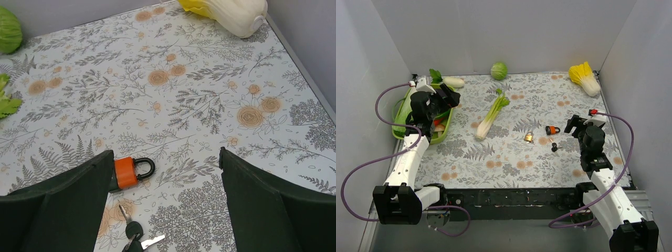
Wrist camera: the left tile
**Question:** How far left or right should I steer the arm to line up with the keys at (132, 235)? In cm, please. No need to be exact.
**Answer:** 5 centimetres to the left or so.

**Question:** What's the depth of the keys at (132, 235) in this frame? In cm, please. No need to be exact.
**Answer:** Close to 27 centimetres.

